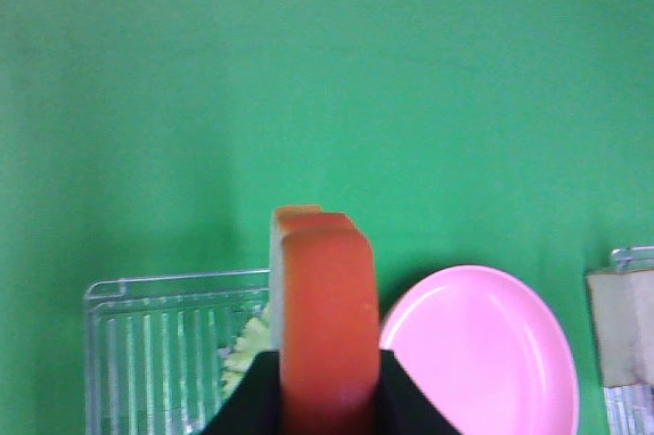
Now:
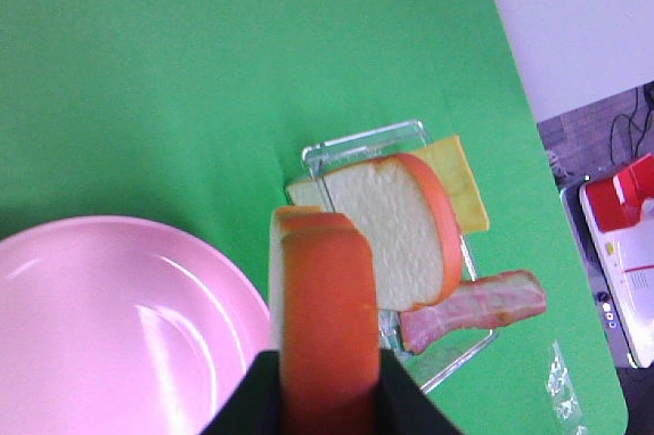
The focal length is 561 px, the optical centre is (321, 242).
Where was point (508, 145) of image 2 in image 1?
out of view
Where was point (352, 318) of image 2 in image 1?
moved
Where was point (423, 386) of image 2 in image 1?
out of view
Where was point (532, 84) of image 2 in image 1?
out of view
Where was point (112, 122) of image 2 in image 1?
[485, 209]
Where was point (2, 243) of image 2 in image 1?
[438, 272]
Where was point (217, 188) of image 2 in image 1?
[539, 265]
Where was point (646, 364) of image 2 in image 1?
out of view
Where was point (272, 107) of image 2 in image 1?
[582, 215]
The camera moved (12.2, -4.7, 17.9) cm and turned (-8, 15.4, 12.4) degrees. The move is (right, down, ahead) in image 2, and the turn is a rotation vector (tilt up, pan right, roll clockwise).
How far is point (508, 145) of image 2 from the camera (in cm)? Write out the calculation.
Same point in image 1: out of view, so can't triangulate
Depth by eye ≈ 62.4 cm
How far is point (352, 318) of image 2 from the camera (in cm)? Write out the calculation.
Same point in image 1: it moved, so can't triangulate
Depth by eye ≈ 9.8 cm
